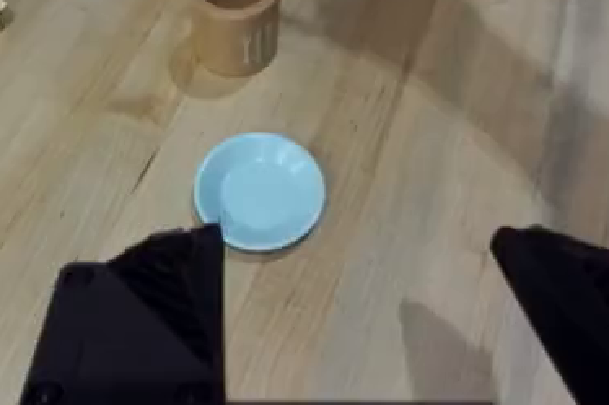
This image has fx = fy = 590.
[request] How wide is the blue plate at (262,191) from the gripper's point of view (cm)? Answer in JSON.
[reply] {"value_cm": 7.9}
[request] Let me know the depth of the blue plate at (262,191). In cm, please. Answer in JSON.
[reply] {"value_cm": 36.3}
